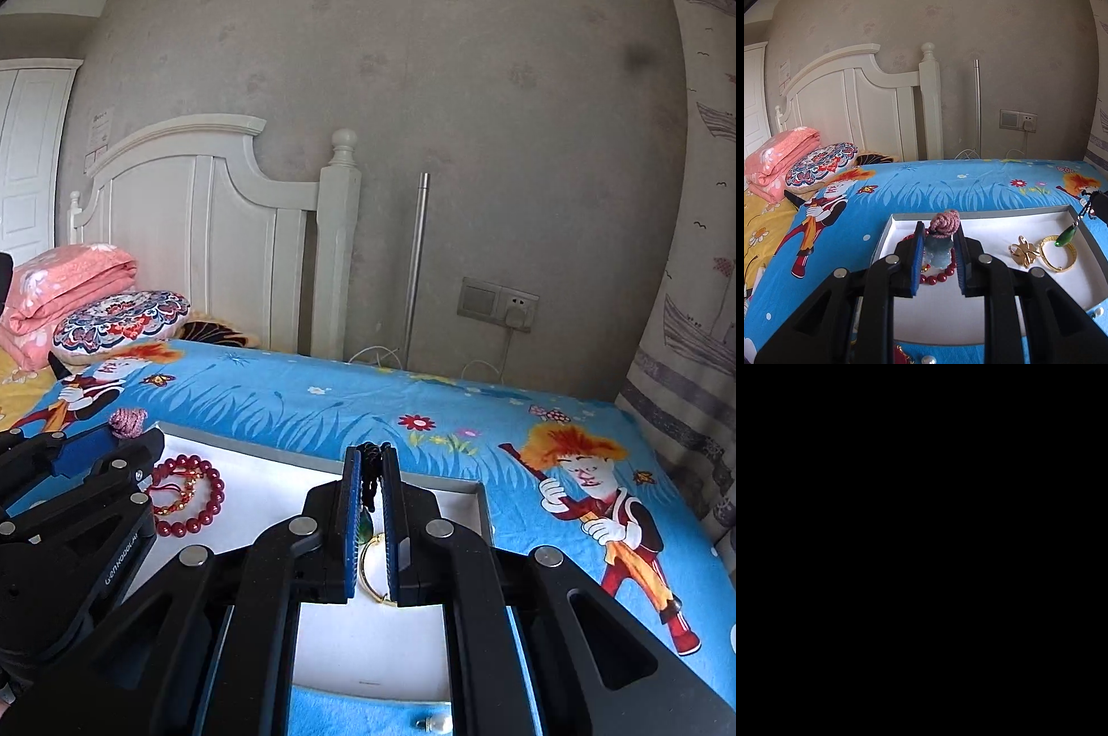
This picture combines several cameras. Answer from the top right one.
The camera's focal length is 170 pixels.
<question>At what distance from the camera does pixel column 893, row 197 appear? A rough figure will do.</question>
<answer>About 34 centimetres</answer>
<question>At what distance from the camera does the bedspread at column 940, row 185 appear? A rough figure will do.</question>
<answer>About 36 centimetres</answer>
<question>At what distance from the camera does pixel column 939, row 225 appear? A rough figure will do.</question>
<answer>About 11 centimetres</answer>
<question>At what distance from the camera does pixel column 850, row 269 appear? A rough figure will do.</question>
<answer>About 20 centimetres</answer>
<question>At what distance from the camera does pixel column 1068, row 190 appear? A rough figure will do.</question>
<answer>About 29 centimetres</answer>
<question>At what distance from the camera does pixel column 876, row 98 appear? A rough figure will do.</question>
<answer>About 76 centimetres</answer>
